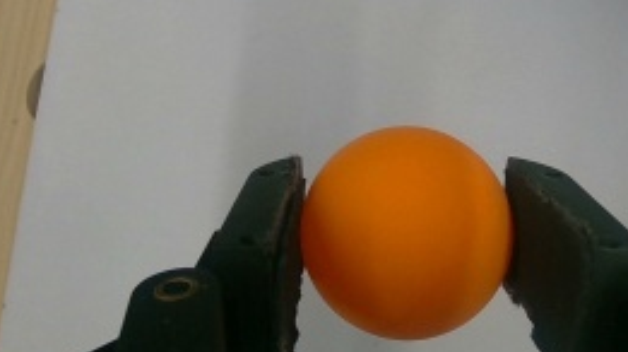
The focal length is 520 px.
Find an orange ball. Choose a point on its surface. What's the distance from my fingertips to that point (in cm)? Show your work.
Where the fingertips would meet: pixel (403, 201), depth ≈ 11.4 cm
Orange ball: pixel (405, 213), depth ≈ 7.6 cm
Ahead = object depth − fingertip depth = 7.6 − 11.4 = -3.8 cm
Right of the fingertips ≈ -0.3 cm
Down from the fingertips ≈ -0.1 cm
Distance = √(ahead² + right² + down²) = √((-3.8)² + (-0.3)² + (-0.1)²) = 3.8 cm
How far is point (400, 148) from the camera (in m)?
0.08
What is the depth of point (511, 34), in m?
0.27
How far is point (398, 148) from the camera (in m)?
0.08
